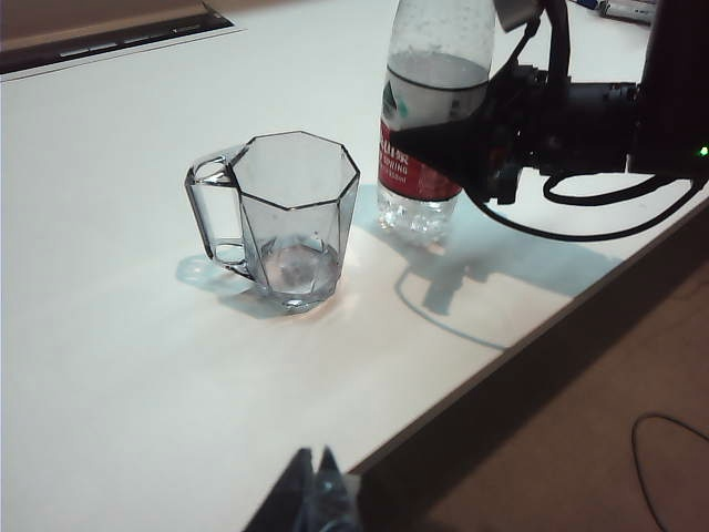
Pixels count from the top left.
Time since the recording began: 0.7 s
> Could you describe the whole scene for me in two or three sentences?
A clear, faceted mug with a handle stands on a white table beside a plastic bottle with a red label. A black robotic arm with cables reaches in from the right, its gripper at the bottle. The tips of another dark gripper show at the bottom edge, and a brownish floor with a cable is visible at the lower right.
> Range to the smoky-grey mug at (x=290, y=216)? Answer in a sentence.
That's 293 millimetres.
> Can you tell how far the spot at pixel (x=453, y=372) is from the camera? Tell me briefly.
About 341 millimetres from the camera.
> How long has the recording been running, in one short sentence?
The recording has been running for 0.7 s.
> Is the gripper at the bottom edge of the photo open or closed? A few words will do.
Closed, or nearly so
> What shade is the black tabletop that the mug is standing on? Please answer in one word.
White
